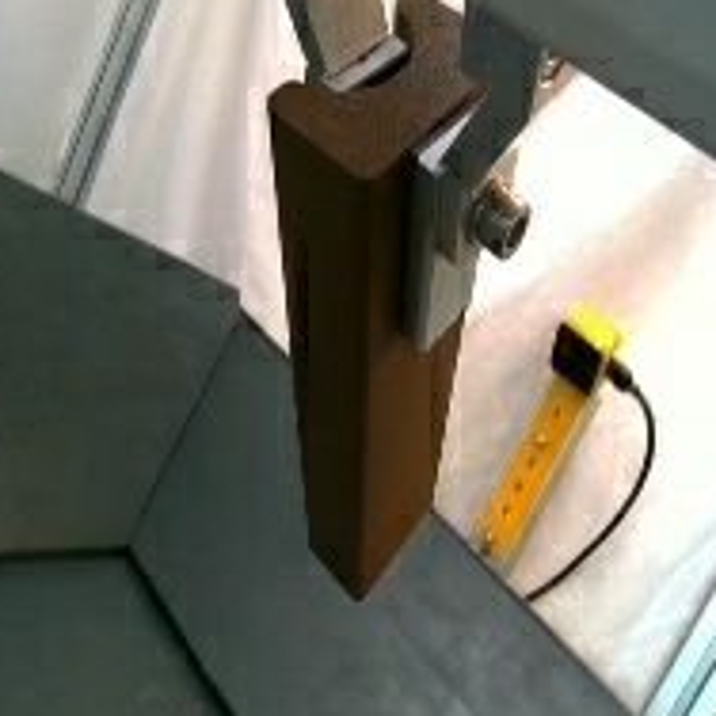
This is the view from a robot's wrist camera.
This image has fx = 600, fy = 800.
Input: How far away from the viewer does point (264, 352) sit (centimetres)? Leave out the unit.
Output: 60.0
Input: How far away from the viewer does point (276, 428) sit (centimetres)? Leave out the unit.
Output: 54.5
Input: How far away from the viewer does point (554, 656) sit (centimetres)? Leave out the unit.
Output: 43.3
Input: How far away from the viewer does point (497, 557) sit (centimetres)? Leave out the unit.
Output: 52.6
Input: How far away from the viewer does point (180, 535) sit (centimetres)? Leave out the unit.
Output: 48.2
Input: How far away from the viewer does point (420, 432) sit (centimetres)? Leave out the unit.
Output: 20.7
